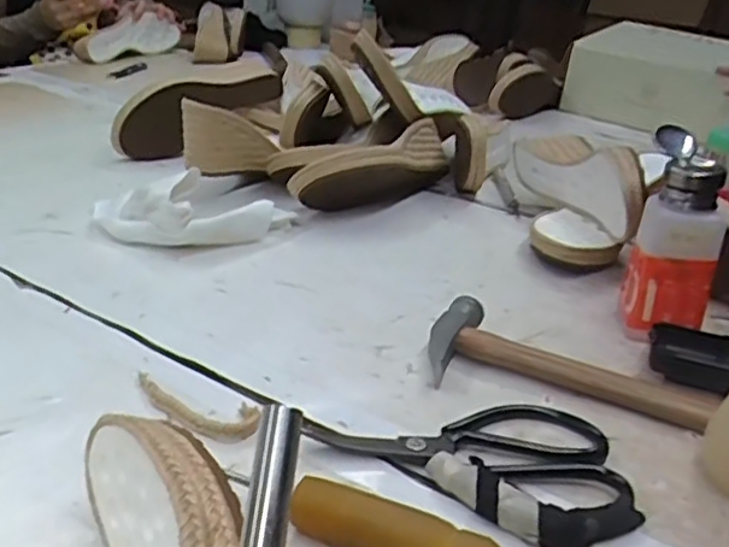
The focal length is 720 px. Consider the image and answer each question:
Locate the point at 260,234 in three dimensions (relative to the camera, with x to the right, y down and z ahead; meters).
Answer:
(-0.098, -0.037, 0.679)

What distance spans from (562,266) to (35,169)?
57.3 centimetres

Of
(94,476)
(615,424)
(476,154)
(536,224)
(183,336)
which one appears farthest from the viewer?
(476,154)

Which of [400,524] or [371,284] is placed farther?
[371,284]

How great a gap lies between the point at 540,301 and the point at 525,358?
12.3cm

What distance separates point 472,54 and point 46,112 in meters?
0.672

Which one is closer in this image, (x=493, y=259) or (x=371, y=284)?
(x=371, y=284)

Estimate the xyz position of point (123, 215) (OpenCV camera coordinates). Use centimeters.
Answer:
(-22.2, -5.4, 65.6)

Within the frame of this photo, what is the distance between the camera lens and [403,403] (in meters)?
0.471

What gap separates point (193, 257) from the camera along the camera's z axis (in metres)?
0.633

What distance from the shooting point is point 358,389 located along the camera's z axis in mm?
478

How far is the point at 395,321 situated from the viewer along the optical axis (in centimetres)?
57.2

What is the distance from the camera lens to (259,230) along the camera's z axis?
0.677m

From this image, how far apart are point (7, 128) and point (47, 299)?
472mm

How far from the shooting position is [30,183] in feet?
2.479

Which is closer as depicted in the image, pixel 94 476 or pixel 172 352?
pixel 94 476

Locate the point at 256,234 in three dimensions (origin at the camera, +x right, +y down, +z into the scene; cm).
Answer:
(-10.2, -3.7, 67.4)

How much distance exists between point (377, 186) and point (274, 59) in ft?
2.455

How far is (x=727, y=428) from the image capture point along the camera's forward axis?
1.377ft

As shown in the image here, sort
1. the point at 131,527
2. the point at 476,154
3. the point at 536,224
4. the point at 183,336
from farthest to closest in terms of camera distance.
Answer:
the point at 476,154
the point at 536,224
the point at 183,336
the point at 131,527

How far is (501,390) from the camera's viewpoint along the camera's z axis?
0.499 m

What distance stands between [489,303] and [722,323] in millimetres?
199

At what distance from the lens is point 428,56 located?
124.7 centimetres
